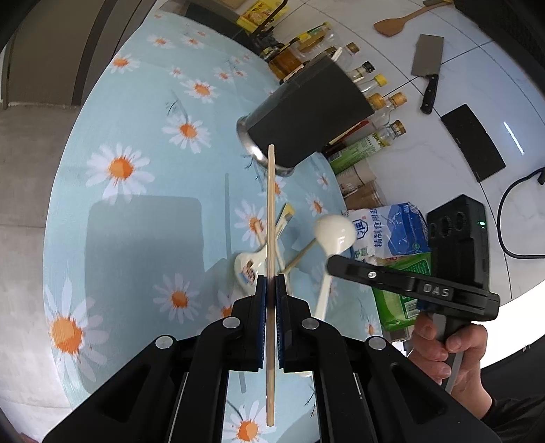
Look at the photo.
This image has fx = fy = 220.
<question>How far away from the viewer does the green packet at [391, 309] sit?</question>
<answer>363 mm</answer>
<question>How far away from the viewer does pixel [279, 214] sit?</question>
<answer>271 mm</answer>
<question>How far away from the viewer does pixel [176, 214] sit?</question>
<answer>170 mm</answer>
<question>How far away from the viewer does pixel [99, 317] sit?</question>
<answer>94 mm</answer>
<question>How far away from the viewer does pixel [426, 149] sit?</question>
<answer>379 mm</answer>
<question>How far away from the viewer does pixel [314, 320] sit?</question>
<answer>80 mm</answer>
